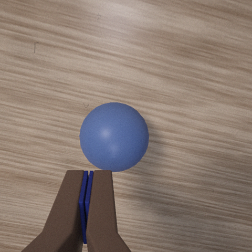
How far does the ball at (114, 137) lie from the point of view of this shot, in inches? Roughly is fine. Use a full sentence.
The ball at (114, 137) appears at a camera distance of 4 inches.
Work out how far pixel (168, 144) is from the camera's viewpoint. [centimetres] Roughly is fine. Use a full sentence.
The z-distance from the camera to pixel (168, 144) is 14 centimetres.
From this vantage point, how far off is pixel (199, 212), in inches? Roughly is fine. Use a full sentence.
The range from the camera to pixel (199, 212) is 7 inches.
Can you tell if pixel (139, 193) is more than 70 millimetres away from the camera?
Yes
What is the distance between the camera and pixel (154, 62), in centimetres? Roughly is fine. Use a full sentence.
Pixel (154, 62) appears at a camera distance of 11 centimetres.
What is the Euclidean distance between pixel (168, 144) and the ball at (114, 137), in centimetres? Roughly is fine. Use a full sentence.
The actual distance between pixel (168, 144) and the ball at (114, 137) is close to 6 centimetres.
